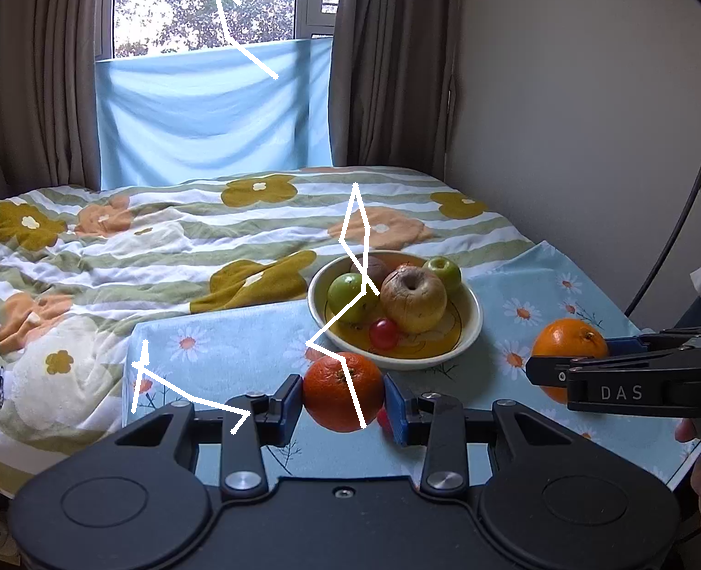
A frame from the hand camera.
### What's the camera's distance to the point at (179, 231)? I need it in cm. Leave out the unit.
89.6

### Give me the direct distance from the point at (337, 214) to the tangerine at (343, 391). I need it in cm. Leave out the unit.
93.7

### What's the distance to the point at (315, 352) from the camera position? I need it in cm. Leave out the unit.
35.3

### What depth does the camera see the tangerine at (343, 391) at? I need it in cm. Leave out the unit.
13.3

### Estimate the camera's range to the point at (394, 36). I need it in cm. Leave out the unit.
121.7

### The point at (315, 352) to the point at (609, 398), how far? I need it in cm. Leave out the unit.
28.6

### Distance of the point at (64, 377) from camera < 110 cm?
yes

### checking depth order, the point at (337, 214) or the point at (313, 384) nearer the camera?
point at (313, 384)

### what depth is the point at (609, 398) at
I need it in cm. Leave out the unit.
10.9

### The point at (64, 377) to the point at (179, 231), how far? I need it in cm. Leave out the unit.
54.7

